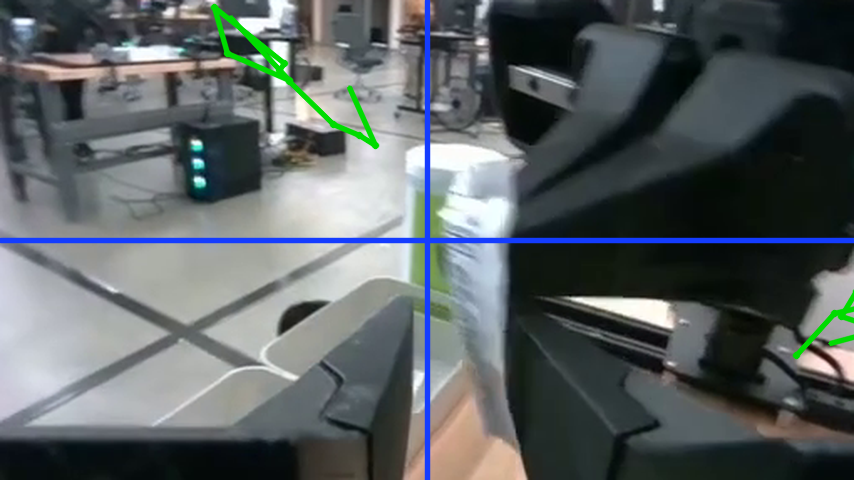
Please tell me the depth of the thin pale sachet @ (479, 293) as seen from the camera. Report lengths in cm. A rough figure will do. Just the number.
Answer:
11
